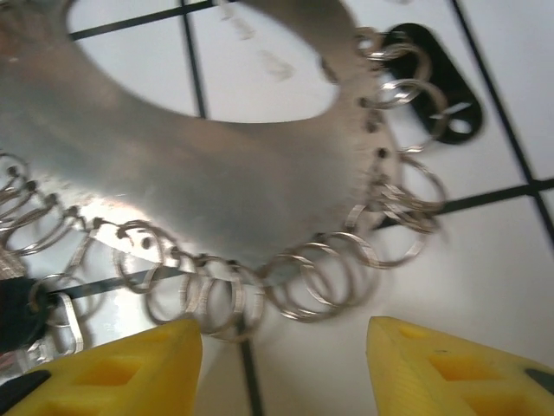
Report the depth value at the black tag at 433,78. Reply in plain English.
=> That's 0.118 meters.
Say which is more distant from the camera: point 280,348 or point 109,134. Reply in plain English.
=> The more distant is point 109,134.
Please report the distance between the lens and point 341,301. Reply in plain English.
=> 0.104 meters or so.
